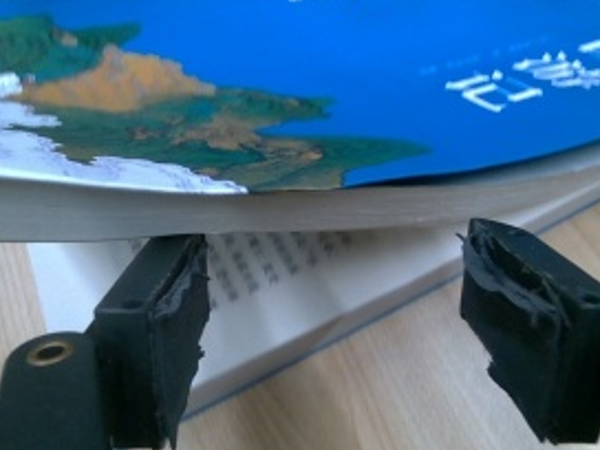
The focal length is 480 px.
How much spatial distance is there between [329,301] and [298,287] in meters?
0.011

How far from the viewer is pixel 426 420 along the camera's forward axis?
0.142 metres

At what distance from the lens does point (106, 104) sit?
0.141 metres

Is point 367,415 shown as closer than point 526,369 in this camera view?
No

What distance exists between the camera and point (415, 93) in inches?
6.30

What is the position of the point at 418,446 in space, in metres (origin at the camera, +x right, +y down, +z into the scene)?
(0.034, 0.063, 0.138)

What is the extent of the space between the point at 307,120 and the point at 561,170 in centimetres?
8.0

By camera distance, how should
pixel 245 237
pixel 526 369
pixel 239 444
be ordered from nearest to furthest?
1. pixel 526 369
2. pixel 239 444
3. pixel 245 237

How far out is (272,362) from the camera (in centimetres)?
14.8

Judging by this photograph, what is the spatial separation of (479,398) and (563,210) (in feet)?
0.249

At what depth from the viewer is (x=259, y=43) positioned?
0.560 feet

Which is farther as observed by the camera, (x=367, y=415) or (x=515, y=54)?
(x=515, y=54)

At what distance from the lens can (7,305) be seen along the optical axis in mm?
149

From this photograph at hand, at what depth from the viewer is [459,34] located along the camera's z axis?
17.8cm

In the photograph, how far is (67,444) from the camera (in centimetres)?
5.1

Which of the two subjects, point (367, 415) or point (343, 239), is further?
point (343, 239)

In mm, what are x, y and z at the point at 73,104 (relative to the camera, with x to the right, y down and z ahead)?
(-66, -35, 139)

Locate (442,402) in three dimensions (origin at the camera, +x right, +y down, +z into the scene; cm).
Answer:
(4.3, 5.3, 14.4)

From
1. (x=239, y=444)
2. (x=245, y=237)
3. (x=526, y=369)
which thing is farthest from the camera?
(x=245, y=237)

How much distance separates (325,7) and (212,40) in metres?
0.047

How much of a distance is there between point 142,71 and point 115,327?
11.5 cm

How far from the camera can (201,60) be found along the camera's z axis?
164 mm

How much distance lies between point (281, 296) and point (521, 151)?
0.087 meters
